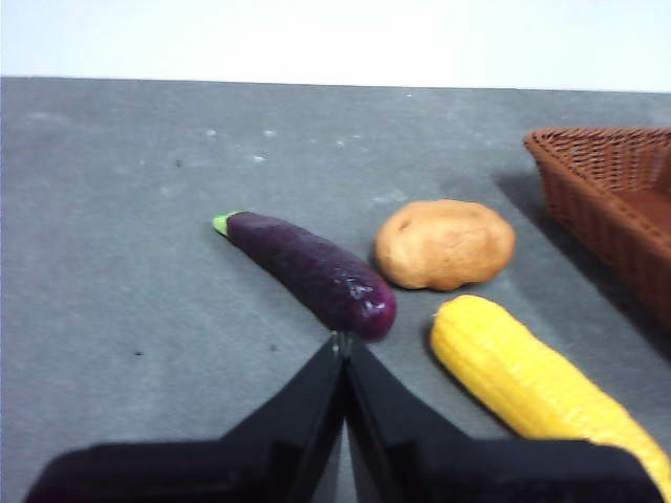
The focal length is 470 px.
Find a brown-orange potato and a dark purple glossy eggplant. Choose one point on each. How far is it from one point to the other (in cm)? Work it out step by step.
Brown-orange potato: at (445, 242), depth: about 30.7 cm
Dark purple glossy eggplant: at (310, 270), depth: about 28.9 cm
Offset in the image plane: about 8.7 cm
Depth offset = 30.7 - 28.9 = 1.8 cm
Straight-line distance = sqrt(offset in the image plane^2 + depth offset^2) = sqrt(8.7^2 + 1.8^2) = 8.9 cm
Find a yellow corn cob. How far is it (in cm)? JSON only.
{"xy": [540, 383], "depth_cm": 22.4}
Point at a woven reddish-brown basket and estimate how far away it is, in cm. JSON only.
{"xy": [614, 200], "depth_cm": 33.3}
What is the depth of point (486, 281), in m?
0.35
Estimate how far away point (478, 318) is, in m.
0.26
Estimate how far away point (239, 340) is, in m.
0.28
